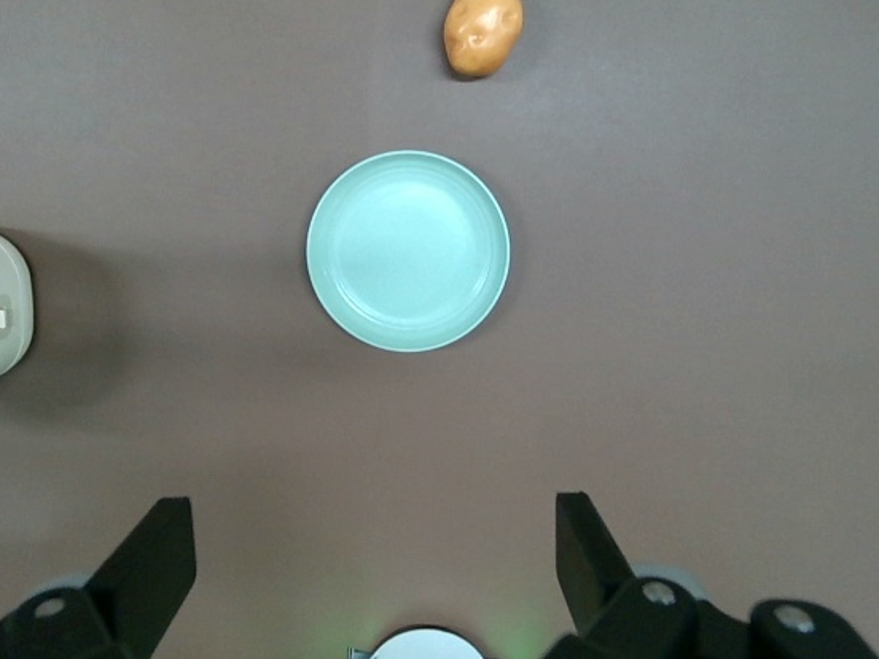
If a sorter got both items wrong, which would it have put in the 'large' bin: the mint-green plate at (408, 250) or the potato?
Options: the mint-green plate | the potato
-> the potato
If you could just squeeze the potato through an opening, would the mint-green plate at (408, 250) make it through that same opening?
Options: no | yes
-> no
